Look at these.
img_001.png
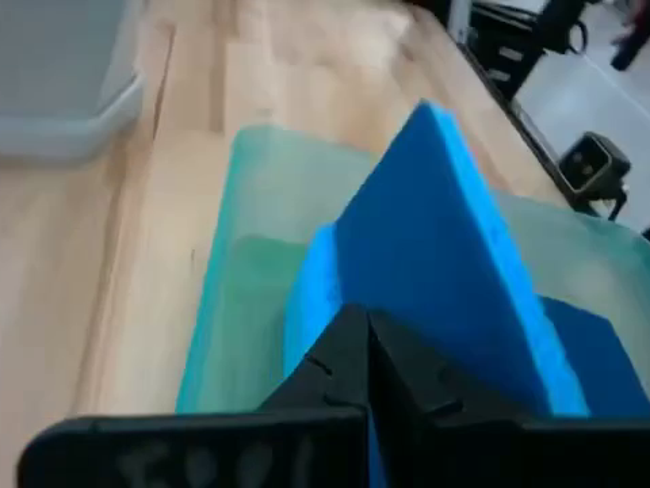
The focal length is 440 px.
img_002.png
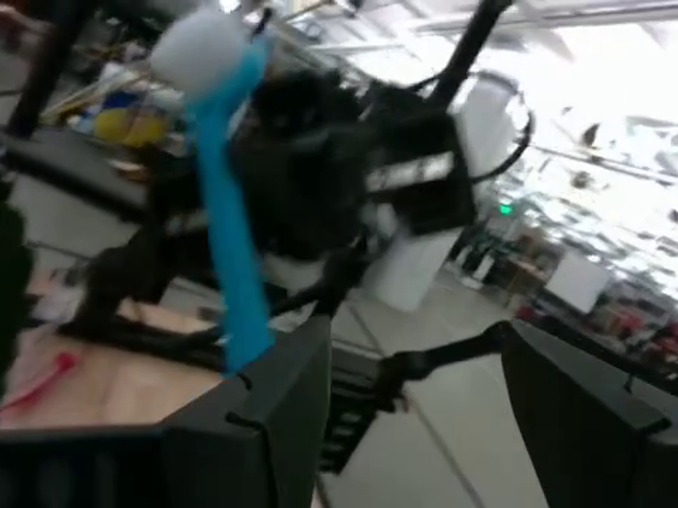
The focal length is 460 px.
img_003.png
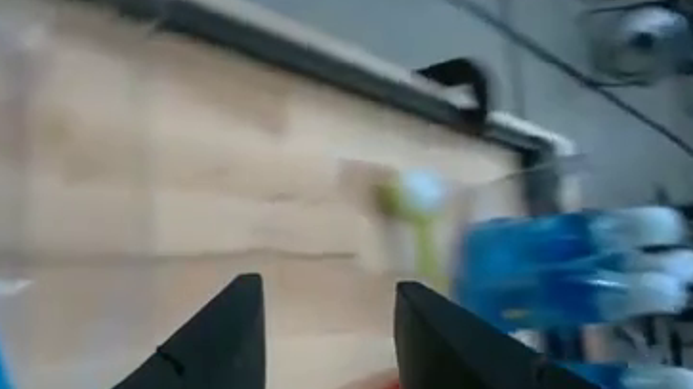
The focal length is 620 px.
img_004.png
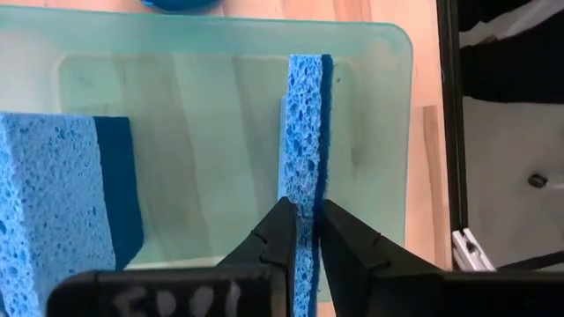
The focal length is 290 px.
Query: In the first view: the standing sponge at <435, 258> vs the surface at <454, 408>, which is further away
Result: the standing sponge at <435, 258>
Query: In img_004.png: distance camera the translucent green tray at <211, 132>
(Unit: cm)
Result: 23.3 centimeters
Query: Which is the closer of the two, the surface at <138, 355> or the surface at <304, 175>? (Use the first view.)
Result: the surface at <138, 355>
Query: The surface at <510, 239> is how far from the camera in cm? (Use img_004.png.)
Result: 136.3 centimeters
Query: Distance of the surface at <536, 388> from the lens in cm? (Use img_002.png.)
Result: 8.4 centimeters
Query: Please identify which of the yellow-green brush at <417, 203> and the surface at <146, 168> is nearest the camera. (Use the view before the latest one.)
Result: the surface at <146, 168>
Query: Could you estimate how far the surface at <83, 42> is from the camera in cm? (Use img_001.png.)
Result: 21.5 centimeters
